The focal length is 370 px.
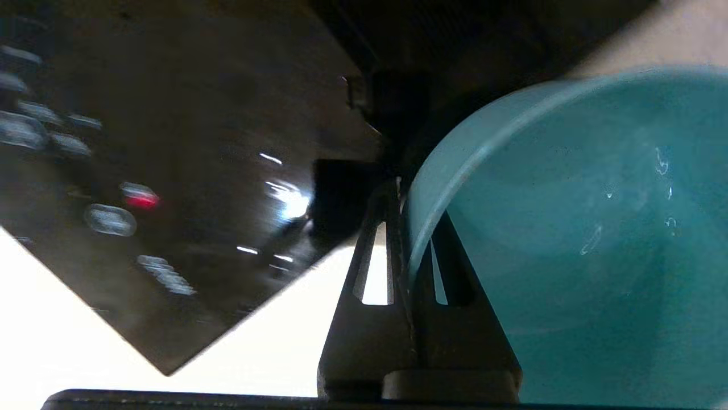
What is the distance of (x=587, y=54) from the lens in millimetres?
117

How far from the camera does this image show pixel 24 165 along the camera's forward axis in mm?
135

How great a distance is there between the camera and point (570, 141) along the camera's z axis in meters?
0.138

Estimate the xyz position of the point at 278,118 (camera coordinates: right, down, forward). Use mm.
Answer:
(-29, -31, 127)

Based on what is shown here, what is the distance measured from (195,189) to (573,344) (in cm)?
16.0

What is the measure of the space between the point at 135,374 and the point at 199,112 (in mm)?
121

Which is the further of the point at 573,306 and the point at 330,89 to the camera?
the point at 573,306

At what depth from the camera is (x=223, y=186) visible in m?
0.135

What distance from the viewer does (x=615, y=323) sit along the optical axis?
0.476ft

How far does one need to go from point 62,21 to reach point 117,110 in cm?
3.1

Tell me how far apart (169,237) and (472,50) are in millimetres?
129

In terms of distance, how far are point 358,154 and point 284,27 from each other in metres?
0.047

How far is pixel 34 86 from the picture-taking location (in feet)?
0.413

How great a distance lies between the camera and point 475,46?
0.386 ft

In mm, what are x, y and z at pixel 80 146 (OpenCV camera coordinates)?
(-102, -23, 132)

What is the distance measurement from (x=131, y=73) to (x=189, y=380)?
5.06 inches

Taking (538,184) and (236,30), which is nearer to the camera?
(236,30)

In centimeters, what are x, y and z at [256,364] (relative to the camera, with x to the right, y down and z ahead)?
(-4.6, 6.7, 15.8)

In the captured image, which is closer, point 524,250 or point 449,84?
point 449,84

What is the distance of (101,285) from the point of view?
149mm

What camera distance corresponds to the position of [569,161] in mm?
143
